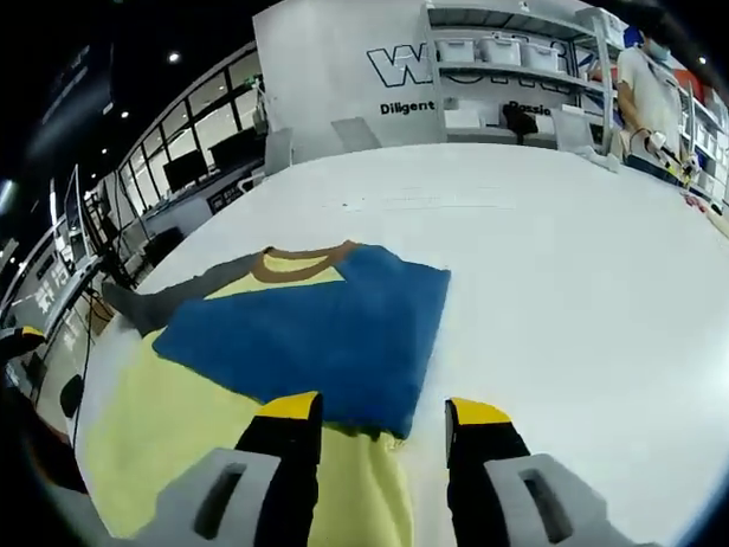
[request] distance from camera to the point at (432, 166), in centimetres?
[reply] Estimated at 53.3 cm.
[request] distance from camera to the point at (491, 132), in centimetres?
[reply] Estimated at 148.5 cm.
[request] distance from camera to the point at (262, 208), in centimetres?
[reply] Estimated at 53.1 cm.
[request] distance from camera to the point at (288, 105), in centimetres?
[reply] Estimated at 197.9 cm.
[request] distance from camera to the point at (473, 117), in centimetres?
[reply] Estimated at 147.8 cm.
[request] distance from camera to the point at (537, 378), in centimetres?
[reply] Estimated at 11.9 cm.
